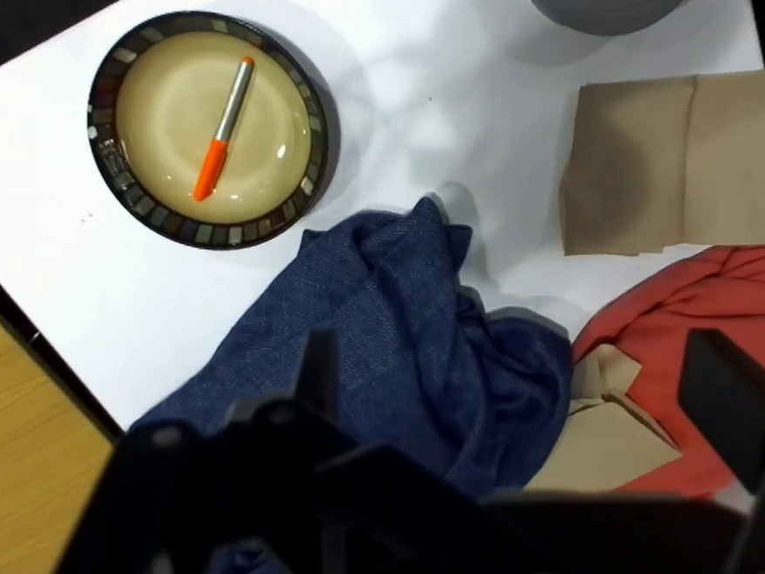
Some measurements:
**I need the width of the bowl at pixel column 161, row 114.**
20.1 cm

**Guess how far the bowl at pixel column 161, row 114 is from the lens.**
56.8 cm

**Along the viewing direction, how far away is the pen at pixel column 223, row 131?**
57.6 cm

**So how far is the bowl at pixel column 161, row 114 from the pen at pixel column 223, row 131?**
5.5 cm

